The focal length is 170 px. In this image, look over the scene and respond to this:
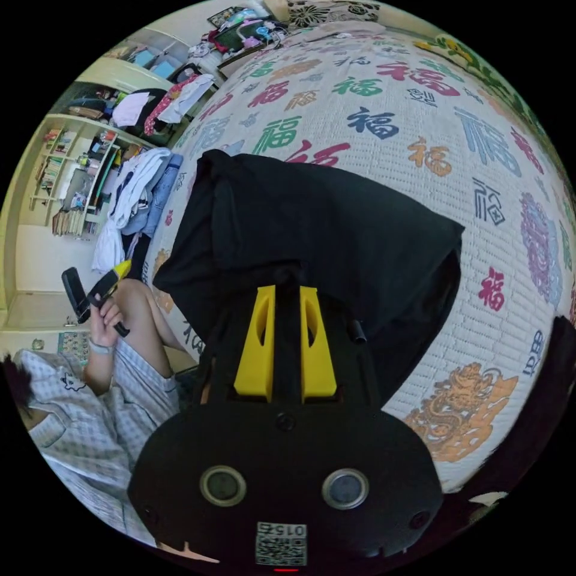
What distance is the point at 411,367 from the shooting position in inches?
5.04

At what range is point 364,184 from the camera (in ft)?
0.466

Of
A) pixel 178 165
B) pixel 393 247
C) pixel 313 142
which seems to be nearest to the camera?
pixel 393 247

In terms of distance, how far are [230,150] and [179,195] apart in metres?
0.178

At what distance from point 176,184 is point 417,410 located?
65.1cm

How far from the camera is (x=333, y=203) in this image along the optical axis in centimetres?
15.6

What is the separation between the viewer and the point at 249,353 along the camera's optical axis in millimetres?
72

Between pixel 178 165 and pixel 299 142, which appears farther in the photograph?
pixel 178 165

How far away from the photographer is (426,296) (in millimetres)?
124

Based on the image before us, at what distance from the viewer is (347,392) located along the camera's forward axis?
2.25 inches

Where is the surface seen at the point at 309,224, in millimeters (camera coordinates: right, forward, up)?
(20, 164, 69)

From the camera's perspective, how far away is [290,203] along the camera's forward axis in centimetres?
16.9

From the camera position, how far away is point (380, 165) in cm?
14.3

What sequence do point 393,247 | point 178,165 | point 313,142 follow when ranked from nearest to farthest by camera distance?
point 393,247
point 313,142
point 178,165

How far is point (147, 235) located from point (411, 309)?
62.6 centimetres

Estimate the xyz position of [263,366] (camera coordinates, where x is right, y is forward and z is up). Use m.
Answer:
(-0.011, 0.067, -0.031)

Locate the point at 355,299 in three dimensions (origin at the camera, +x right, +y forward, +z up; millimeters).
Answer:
(61, 150, -7)

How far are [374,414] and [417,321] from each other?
12.3 cm

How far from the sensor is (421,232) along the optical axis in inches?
4.81

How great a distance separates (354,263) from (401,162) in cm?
13.9

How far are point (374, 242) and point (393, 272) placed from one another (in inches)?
1.27

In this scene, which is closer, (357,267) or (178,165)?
(357,267)
